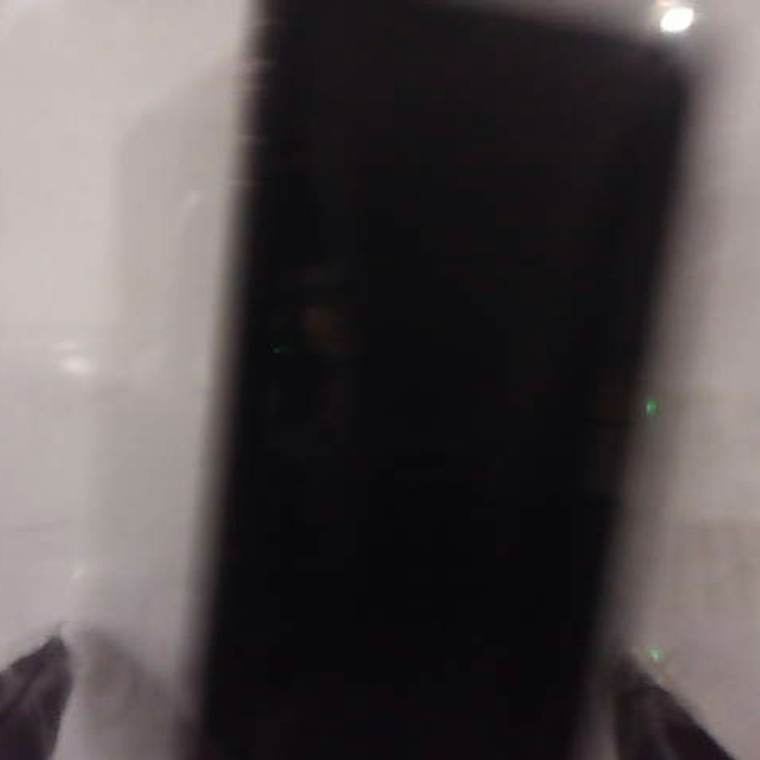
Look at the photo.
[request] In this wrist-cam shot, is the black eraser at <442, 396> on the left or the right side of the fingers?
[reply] I'm going with right.
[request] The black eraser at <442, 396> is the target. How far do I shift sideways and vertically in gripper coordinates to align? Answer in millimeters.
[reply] Shift 14 mm right and 29 mm up.
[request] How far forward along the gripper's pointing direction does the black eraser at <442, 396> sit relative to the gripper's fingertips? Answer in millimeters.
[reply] Close to 23 mm.
